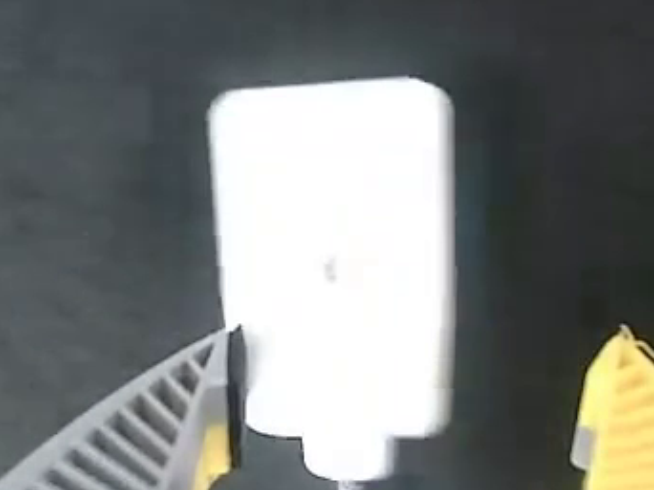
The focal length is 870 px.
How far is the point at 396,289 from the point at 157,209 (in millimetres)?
44

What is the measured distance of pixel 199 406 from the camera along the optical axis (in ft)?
0.354

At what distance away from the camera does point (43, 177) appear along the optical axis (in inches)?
5.56

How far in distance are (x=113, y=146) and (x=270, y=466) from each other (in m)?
0.059

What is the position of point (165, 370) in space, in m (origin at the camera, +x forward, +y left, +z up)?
(0.112, 0.021, -0.016)

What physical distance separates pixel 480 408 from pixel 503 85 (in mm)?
50

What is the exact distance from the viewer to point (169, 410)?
0.358ft

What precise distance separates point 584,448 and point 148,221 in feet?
0.241

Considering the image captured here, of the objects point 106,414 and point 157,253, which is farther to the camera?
point 157,253

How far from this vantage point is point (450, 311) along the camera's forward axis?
13.7cm

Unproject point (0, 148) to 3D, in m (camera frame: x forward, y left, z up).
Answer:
(0.141, 0.054, 0.016)

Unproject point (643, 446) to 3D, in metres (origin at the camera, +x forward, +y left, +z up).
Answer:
(0.106, -0.037, -0.024)

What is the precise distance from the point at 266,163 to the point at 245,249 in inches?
0.50

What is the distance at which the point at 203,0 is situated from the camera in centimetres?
13.3

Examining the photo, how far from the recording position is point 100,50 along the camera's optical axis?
0.136 meters

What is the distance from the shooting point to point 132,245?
141mm

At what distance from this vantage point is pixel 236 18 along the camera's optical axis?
0.435 ft

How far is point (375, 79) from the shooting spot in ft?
0.432

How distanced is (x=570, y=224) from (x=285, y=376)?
48 millimetres

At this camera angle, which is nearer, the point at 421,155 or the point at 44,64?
the point at 421,155
